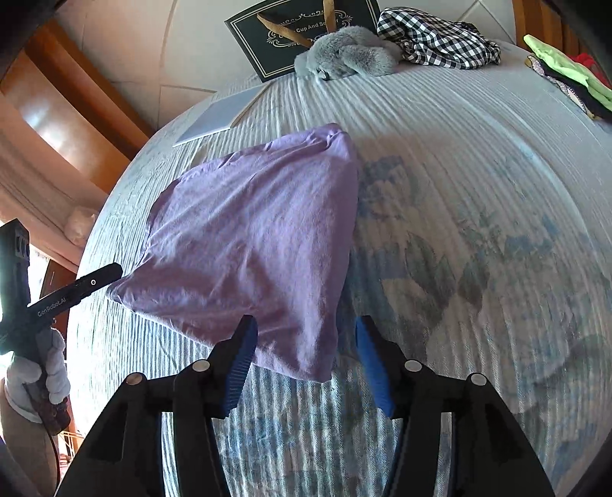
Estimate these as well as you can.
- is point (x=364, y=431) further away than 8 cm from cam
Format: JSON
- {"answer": true}
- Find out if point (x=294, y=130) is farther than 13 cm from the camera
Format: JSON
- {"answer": true}
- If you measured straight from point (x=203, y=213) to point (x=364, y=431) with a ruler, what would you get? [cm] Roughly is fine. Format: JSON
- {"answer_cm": 23}
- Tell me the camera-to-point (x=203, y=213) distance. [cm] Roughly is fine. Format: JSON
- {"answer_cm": 22}
